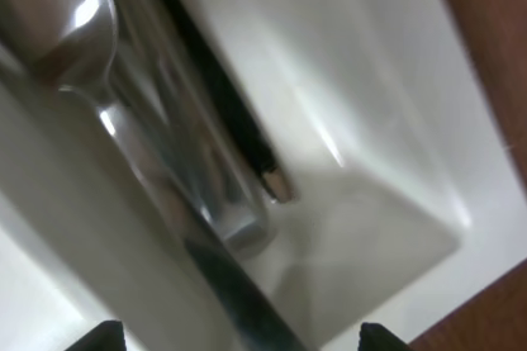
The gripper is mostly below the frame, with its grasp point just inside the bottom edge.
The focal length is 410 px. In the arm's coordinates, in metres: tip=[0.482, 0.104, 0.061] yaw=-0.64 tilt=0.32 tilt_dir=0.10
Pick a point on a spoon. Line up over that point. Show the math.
Spoon: pixel (33, 10)
Going straight down, the gripper lands at: (216, 294)
Error right in the image ≈ -0.045 m
Error up in the image ≈ 0.077 m
Image right, in the arm's axes = (cos(yaw), sin(yaw)) = (cos(-0.64), sin(-0.64)) = (0.802, -0.597)
Image up, in the arm's axes = (-sin(yaw), cos(yaw)) = (0.597, 0.802)
Move = error right × image right + error up × image up = -0.045 × (0.802, -0.597) + 0.077 × (0.597, 0.802) = (0.010, 0.089) m
New position = tip + move = (0.482, 0.104) + (0.010, 0.089) = (0.492, 0.193) m
Length of the move = √(0.010² + 0.089²) = 0.090 m
Lined up before moving (within 0.02 m)? 0.090 ≥ 0.02, so no
